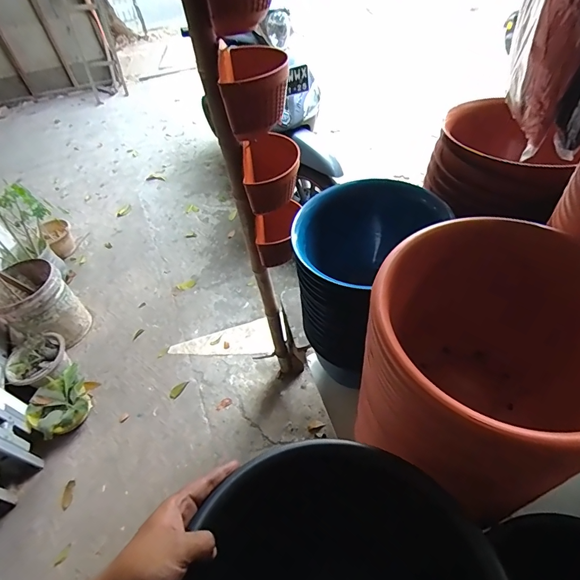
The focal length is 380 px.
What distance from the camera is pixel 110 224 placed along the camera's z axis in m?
2.186

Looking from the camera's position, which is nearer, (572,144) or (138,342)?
(572,144)

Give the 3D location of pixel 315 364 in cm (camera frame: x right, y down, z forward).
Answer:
(7.0, 20.5, 104.9)

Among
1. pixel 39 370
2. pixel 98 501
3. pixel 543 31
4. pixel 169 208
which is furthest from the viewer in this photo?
pixel 169 208

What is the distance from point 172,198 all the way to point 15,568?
1890 mm

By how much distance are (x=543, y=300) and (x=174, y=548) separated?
1.821 ft

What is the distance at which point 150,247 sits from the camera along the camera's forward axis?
84.39 inches

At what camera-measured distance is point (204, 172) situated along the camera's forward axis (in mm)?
2765

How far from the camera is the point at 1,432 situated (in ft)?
4.108

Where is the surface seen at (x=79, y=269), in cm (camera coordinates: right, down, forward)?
(-113.1, -11.0, 203.5)

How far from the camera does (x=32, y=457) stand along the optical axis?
1344mm

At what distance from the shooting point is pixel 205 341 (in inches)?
66.48

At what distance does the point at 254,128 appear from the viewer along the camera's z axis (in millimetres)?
722

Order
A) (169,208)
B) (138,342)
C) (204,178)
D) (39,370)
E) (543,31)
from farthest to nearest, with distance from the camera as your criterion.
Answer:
(204,178) → (169,208) → (138,342) → (39,370) → (543,31)

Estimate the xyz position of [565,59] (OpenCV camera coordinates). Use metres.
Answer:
(0.320, -0.267, 0.440)

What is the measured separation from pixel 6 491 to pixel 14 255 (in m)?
1.091

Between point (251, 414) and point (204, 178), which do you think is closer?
point (251, 414)

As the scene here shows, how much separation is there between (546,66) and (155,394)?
5.043ft

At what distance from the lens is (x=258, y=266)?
3.524 feet

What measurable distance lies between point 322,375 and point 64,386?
1101 mm

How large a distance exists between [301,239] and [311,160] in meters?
0.997

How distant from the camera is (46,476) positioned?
1348 mm

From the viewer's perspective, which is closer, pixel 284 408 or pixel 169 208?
pixel 284 408
